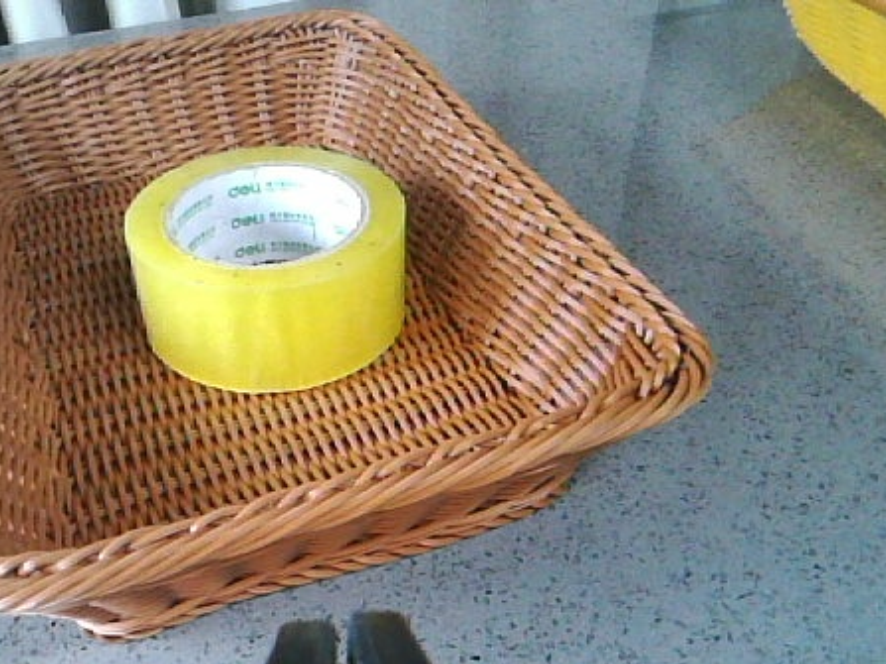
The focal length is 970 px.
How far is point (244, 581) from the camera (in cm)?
30.6
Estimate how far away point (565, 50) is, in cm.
63.2
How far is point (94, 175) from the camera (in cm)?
50.2
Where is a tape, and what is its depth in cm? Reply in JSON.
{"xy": [250, 318], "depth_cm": 35.4}
